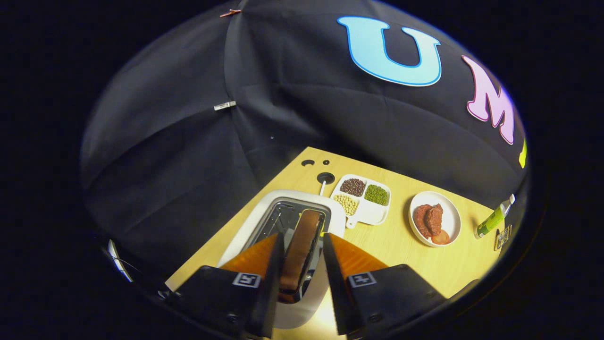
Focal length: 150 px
[request] which one is more distant the spot at (x=212, y=114) or the wooden table at (x=401, y=245)
[reply] the spot at (x=212, y=114)
[request] Estimate depth: the spot at (x=377, y=232).
[reply] approx. 31.7 centimeters
[request] How do the white divided tray at (x=373, y=214) and the white toaster at (x=264, y=208) compare, which is closer to the camera?
[reply] the white toaster
[request] How far away does the spot at (x=286, y=84) sit from the point where this was shot?
[reply] approx. 49.4 centimeters
